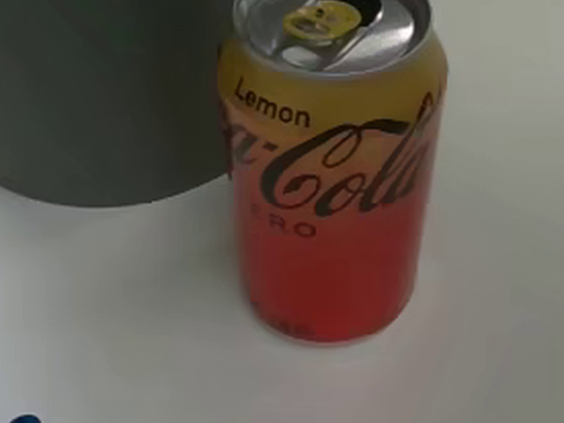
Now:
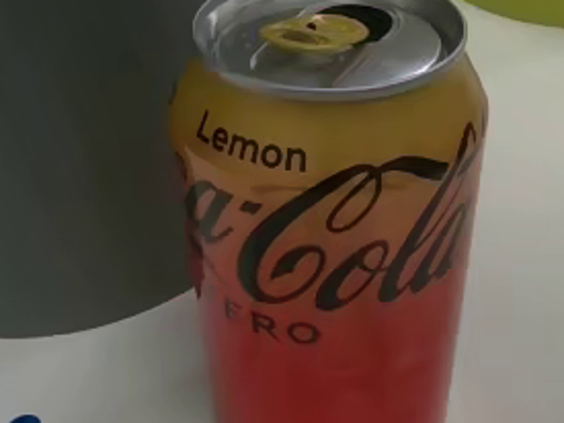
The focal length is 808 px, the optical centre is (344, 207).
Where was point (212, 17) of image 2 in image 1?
[246, 4]
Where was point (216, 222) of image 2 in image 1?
[246, 152]
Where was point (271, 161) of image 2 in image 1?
[285, 118]
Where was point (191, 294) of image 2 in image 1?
[229, 180]
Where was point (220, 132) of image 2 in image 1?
[251, 94]
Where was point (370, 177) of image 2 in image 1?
[353, 133]
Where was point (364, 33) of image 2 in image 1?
[357, 20]
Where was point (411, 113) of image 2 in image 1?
[384, 89]
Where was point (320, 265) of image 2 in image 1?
[317, 187]
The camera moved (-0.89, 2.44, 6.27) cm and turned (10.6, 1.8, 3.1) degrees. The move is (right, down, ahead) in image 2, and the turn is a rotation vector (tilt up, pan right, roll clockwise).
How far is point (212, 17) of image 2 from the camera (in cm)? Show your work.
Match in image 1: (246, 4)
Lens distortion: small
Corrected for the turn = (246, 4) rotated by (-10.6, -1.8, -3.1) degrees = (217, 163)
Disparity in y = 163 - 17 = 146 px
Pixels from centre = 163 - 207 = -44 px
Depth = (focal length * move down - pixels from centre * move ahead) / disparity = (808 * 2.44 - (-44) * 6.27) / 146 = (1971.52 - (-275.88)) / 146 = 2247.4 / 146 = 15.4 cm
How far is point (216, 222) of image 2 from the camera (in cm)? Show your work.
Match in image 1: (246, 152)
Lens distortion: small
Corrected for the turn = (246, 152) rotated by (-10.6, -1.8, -3.1) degrees = (221, 308)
Disparity in y = 308 - 222 = 86 px
Pixels from centre = 308 - 207 = 101 px
Depth = (focal length * move down - pixels from centre * move ahead) / disparity = (808 * 2.44 - 101 * 6.27) / 86 = (1971.52 - 633.27) / 86 = 1338.25 / 86 = 15.6 cm
